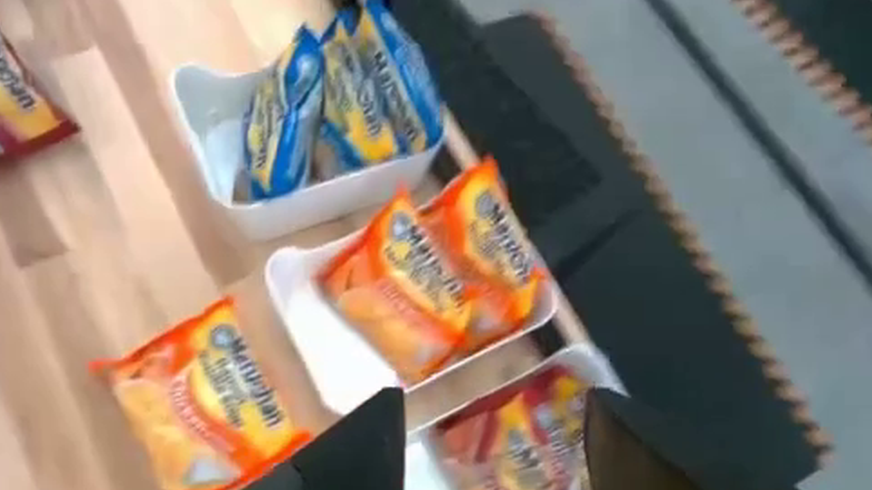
Edge to edge, how wide is the blue Maruchan noodle packet at column 281, row 120?
Answer:
5.5 cm
What's the length of the vector from the orange chicken packet at column 469, row 219 to the orange-red packet at column 216, row 431?
Answer:
25.1 cm
depth from camera for the orange-red packet at column 216, row 431
Answer:
43.0 cm
The blue Maruchan noodle packet at column 281, row 120 is how far from the camera?
Answer:
43.7 cm
Before I go further, how long is the blue Maruchan noodle packet at column 281, row 120?
Answer:
12.9 cm
